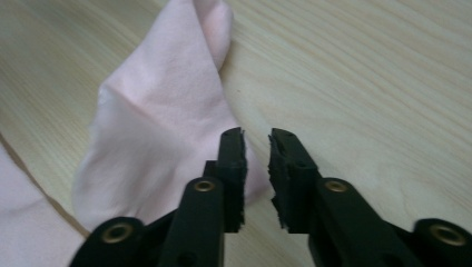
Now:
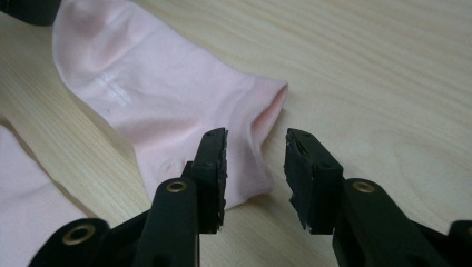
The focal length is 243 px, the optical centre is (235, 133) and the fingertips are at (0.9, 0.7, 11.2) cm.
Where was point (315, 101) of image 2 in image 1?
[325, 128]
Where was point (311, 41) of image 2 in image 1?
[323, 62]
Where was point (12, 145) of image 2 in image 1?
[0, 155]
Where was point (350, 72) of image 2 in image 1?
[361, 100]
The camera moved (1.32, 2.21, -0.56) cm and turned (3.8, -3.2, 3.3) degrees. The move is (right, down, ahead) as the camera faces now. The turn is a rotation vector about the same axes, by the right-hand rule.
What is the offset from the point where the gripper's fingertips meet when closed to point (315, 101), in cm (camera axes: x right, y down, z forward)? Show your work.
In image 1: (325, 128)
Lens distortion: small
Without the rotation = (325, 128) rotated by (-3.8, 3.2, -3.3) degrees = (341, 138)
Parallax in y = 138 - 101 = 37 px
Pixels from centre = 138 - 133 = 5 px
Depth = (focal length * move down - pixels from centre * move ahead) / parallax = (243 * 2.21 - 5 * (-0.56)) / 37 = (537.03 - (-2.8)) / 37 = 539.83 / 37 = 14.6 cm
Right of the camera = (x - centre x) * depth / focal length = (315 - 235) * 14.6 / 243 = 4.8 cm
Down from the camera = (y - centre y) * depth / focal length = (101 - 133) * 14.6 / 243 = -1.9 cm
Offset = (right, down, depth) - fingertips = (4.8, -1.9, 14.6) - (0.9, 0.7, 11.2) = (3.9, -2.6, 3.4) cm
Between the fingers? no
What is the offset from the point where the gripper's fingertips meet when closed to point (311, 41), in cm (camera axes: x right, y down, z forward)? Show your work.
In image 1: (323, 62)
Lens distortion: small
Without the rotation = (323, 62) rotated by (-3.8, 3.2, -3.3) degrees = (333, 73)
Parallax in y = 73 - 41 = 32 px
Pixels from centre = 73 - 133 = -60 px
Depth = (focal length * move down - pixels from centre * move ahead) / parallax = (243 * 2.21 - (-60) * (-0.56)) / 32 = (537.03 - 33.6) / 32 = 503.43 / 32 = 15.7 cm
Right of the camera = (x - centre x) * depth / focal length = (311 - 235) * 15.7 / 243 = 4.9 cm
Down from the camera = (y - centre y) * depth / focal length = (41 - 133) * 15.7 / 243 = -5.9 cm
Offset = (right, down, depth) - fingertips = (4.9, -5.9, 15.7) - (0.9, 0.7, 11.2) = (4.0, -6.6, 4.5) cm
Between the fingers? no
